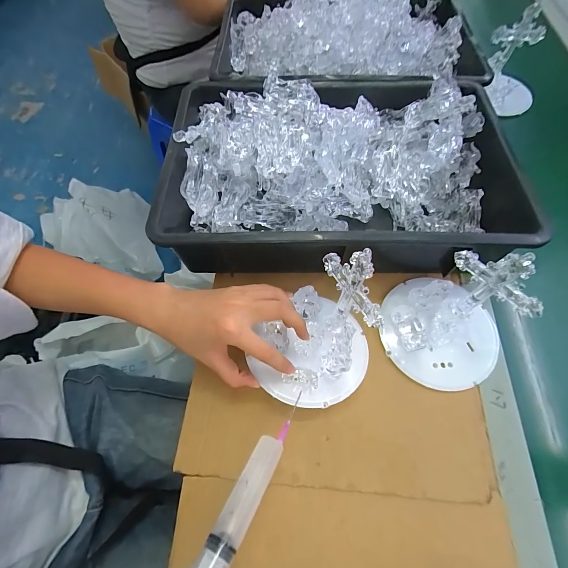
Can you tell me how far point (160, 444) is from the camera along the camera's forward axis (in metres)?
0.39

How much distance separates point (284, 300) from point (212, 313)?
6.4cm

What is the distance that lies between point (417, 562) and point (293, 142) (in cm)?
45.3

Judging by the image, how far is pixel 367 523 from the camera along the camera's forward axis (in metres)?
0.27

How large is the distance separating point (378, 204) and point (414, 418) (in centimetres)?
27.0

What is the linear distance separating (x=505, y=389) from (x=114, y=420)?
46.8 cm

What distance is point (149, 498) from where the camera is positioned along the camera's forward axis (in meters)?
0.42

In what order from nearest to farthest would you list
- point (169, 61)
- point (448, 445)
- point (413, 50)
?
point (448, 445) → point (413, 50) → point (169, 61)

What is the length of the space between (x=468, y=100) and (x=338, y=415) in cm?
37.6

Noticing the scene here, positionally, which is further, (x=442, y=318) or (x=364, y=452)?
(x=442, y=318)

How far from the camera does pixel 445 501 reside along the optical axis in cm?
27.7

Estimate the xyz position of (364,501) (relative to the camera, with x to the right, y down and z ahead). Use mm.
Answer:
(74, 201, 277)

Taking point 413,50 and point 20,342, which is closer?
point 413,50

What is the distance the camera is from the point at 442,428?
307 mm

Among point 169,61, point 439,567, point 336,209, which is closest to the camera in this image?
point 439,567

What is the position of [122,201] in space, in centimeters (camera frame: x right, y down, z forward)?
(-67.7, -34.6, 125.3)

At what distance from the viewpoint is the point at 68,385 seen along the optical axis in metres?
0.41

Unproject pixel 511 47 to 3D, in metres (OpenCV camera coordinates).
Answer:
(0.393, -0.409, 0.518)

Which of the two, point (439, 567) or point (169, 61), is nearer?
point (439, 567)

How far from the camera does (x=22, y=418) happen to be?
0.34m

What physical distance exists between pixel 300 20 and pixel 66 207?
1008mm

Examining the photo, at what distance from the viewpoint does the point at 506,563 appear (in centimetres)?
25.7

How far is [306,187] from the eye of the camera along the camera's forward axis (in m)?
0.39
